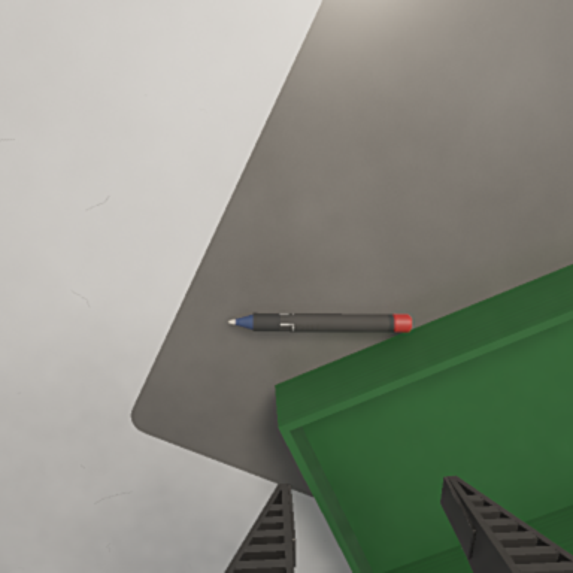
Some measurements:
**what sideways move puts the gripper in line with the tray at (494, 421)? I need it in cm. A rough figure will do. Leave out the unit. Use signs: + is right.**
+11

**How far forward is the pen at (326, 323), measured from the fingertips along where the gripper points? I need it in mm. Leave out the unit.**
103

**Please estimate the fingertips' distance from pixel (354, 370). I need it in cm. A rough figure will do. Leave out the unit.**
10

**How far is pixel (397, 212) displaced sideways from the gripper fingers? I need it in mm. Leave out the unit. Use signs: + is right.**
+39

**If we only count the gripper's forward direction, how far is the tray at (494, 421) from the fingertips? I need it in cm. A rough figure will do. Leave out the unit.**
11

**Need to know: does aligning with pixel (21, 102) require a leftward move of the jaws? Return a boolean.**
true

